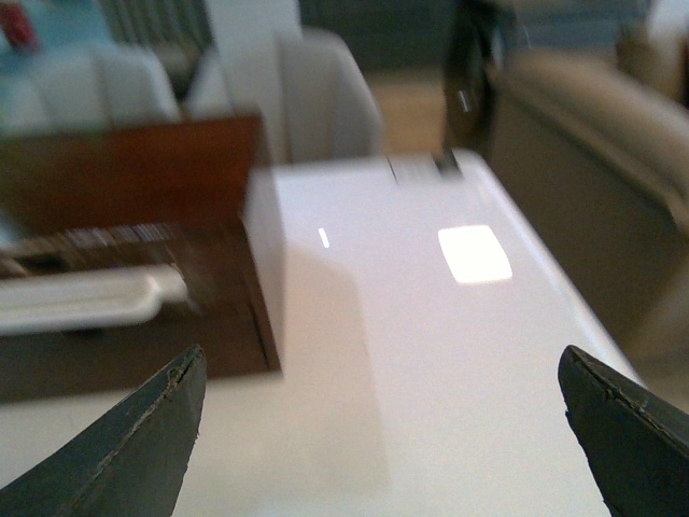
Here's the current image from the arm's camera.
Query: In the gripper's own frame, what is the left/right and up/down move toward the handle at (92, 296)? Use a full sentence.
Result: It's 21.4 centimetres to the left and 12.7 centimetres down in the gripper's frame.
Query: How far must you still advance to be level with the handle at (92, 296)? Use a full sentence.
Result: Projected onto the approach axis, the distance from the fingertips to the handle at (92, 296) comes to 20.9 centimetres.
